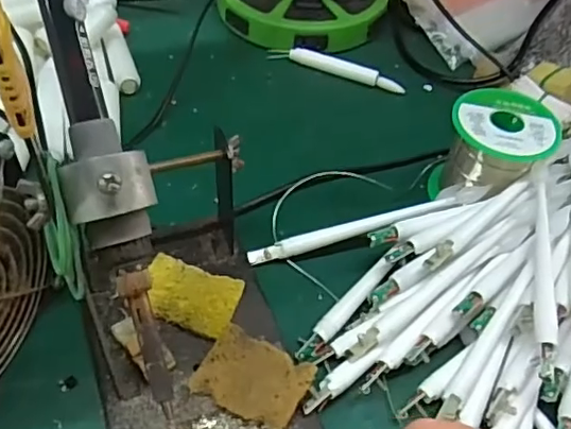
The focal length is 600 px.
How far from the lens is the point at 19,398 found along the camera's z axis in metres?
0.311

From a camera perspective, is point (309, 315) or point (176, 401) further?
point (309, 315)

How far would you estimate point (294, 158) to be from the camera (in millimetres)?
440

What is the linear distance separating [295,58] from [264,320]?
0.840 ft

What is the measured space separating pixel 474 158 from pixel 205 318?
0.201 m

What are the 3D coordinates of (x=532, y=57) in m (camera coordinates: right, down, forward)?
(0.206, -0.131, 0.498)

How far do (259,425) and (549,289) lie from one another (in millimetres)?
166

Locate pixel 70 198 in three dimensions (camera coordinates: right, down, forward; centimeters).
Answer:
(-7.2, -0.6, 20.1)

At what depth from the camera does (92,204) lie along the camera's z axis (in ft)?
0.650

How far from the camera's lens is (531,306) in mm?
318

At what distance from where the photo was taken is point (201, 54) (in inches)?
20.01

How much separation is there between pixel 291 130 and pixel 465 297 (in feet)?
0.653

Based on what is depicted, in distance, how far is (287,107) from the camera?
18.92 inches

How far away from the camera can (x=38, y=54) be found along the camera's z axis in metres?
0.460

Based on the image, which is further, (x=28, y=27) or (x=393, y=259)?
(x=28, y=27)

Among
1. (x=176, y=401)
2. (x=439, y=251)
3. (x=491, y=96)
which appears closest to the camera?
(x=176, y=401)

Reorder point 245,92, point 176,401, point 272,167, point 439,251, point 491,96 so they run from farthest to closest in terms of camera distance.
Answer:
point 245,92, point 272,167, point 491,96, point 439,251, point 176,401

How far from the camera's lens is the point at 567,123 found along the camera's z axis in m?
0.433

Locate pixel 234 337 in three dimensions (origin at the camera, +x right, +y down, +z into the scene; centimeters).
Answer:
(-2.8, 6.6, 32.0)

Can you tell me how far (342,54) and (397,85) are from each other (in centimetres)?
6.0

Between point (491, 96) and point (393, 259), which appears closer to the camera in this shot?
point (393, 259)

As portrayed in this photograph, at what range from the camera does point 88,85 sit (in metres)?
0.210

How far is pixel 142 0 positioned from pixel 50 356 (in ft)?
1.187
